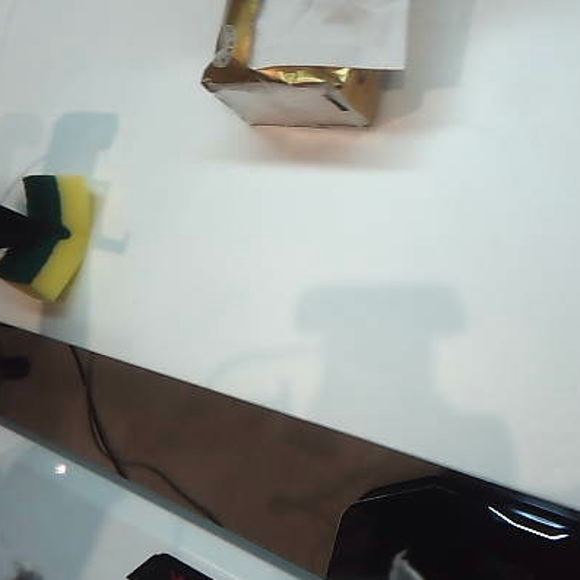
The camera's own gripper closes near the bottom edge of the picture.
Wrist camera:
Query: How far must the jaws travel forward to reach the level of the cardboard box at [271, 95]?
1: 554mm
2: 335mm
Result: 2
